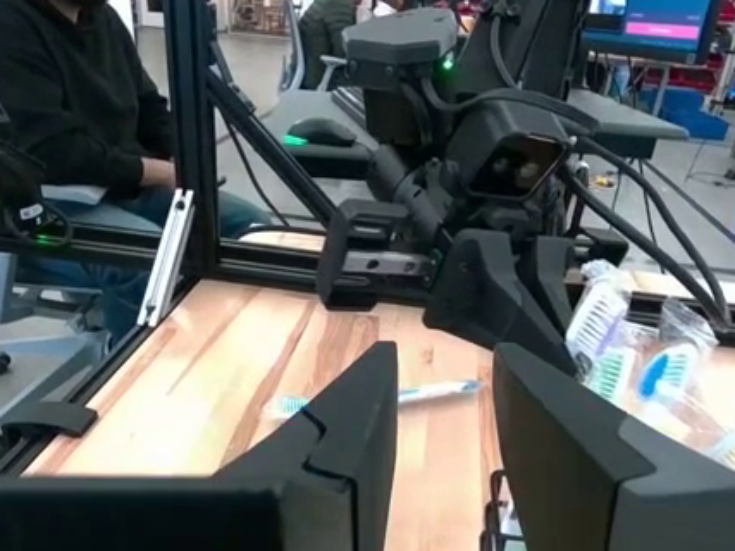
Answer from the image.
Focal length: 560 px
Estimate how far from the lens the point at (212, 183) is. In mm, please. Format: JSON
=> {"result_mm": 610}
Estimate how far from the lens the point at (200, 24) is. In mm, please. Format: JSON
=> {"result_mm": 534}
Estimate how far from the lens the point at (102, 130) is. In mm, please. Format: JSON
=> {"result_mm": 1232}
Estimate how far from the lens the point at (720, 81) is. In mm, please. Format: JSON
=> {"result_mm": 5140}
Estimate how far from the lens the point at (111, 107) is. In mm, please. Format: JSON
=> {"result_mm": 1231}
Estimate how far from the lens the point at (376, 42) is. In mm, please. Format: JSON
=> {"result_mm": 288}
